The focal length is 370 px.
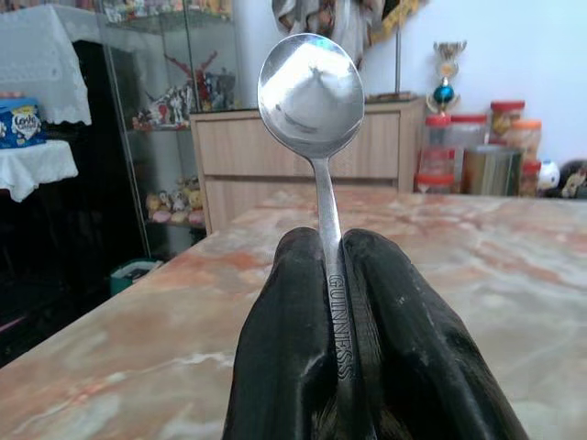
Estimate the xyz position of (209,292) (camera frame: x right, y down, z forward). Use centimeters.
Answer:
(-8.8, 8.6, 39.3)

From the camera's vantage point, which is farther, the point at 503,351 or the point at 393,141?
the point at 393,141

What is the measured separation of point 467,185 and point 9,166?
1446mm

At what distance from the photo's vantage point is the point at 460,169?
1065 millimetres

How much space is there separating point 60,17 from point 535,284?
1.596 metres

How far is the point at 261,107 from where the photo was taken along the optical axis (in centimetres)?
13.3

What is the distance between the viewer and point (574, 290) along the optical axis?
354 mm

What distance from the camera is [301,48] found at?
0.135m

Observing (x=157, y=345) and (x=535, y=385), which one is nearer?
(x=535, y=385)

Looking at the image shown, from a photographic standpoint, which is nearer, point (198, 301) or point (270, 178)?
point (198, 301)

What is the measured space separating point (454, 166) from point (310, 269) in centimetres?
109.1

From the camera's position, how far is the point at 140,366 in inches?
11.50

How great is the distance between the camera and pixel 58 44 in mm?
1312

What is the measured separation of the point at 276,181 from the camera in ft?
3.122

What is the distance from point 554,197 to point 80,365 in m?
1.249

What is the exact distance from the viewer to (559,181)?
1099 millimetres

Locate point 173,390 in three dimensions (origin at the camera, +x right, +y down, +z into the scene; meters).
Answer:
(-0.085, 0.129, 0.264)

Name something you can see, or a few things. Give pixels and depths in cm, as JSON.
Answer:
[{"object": "spoon", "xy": [310, 86], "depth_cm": 13.2}]
